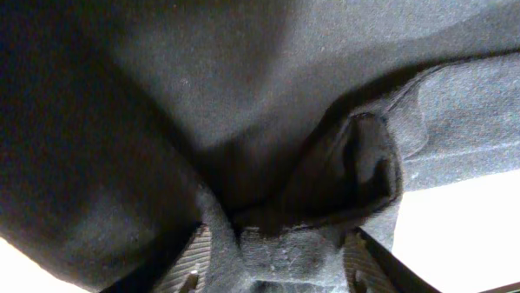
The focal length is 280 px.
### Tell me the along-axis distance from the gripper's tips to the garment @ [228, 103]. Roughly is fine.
1 inch

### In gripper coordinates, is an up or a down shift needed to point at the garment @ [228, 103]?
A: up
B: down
A

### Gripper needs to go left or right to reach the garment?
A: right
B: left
B

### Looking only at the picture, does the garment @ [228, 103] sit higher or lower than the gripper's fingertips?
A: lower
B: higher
B

